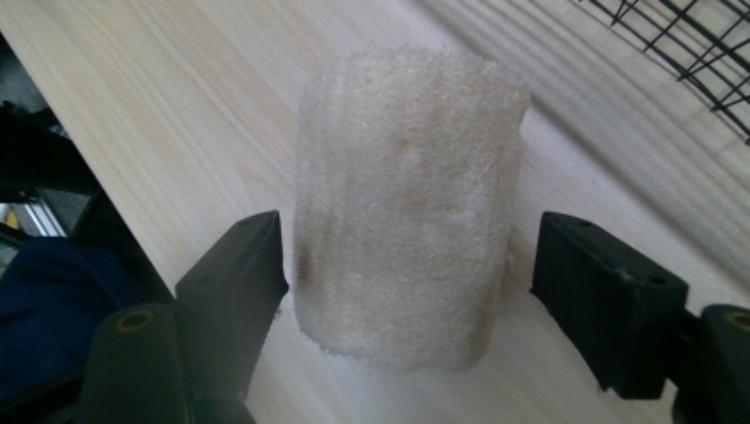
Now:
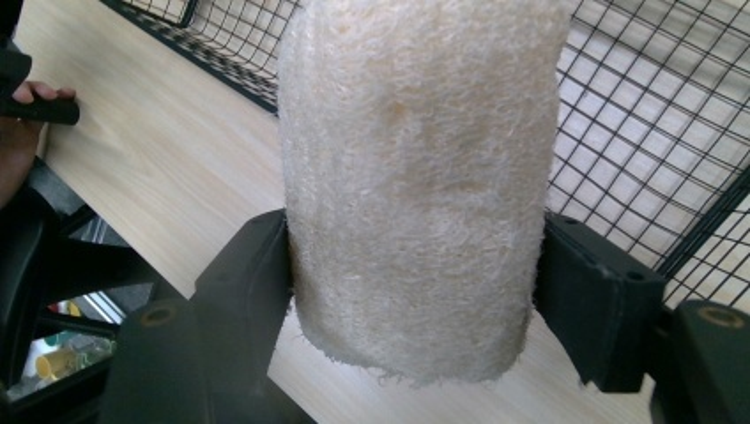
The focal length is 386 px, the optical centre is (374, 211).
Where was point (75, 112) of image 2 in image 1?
out of view
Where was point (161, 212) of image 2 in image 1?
[106, 60]
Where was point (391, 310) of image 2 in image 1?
moved
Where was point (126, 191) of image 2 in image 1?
[61, 20]
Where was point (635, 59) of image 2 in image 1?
out of view
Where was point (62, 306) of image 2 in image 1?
[0, 214]
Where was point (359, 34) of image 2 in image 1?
moved
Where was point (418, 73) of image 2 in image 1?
moved
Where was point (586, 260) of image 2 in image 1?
on the gripper
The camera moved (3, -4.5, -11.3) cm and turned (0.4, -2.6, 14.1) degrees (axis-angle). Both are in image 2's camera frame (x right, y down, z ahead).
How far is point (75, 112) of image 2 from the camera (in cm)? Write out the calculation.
In image 1: out of view, so can't triangulate
Depth ≈ 35.8 cm
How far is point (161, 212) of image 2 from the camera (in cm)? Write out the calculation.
In image 1: (106, 60)
Lens distortion: small
Corrected for the turn = (106, 60) rotated by (-0.4, 2.6, -14.1) degrees = (105, 133)
Parallax in y = 133 − 212 = -79 px
Pixels from centre = 133 − 211 = -78 px
Depth = (focal length × move down − pixels from centre × move ahead) ÷ parallax = (386 × (-4.5) − (-78) × (-11.3)) ÷ (-79) = (-1737 − 881.4) ÷ (-79) = -2618.4 ÷ (-79) = 33.1 cm
